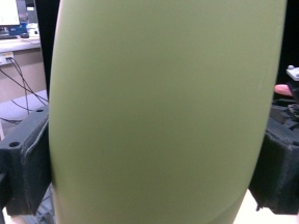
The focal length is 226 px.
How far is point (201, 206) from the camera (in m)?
0.064
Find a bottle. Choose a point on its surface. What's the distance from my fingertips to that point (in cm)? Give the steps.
Where the fingertips would meet: pixel (142, 114), depth: about 11.4 cm
Bottle: pixel (163, 100), depth: about 5.3 cm
Forward = object depth - fingertip depth = 5.3 - 11.4 = -6.1 cm
Right of the fingertips: about 0.0 cm
Down from the fingertips: about -0.7 cm
Distance = sqrt(forward^2 + right^2 + down^2) = sqrt((-6.1)^2 + 0.0^2 + (-0.7)^2) = 6.1 cm
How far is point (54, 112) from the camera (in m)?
0.068
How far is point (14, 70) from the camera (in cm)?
159.3
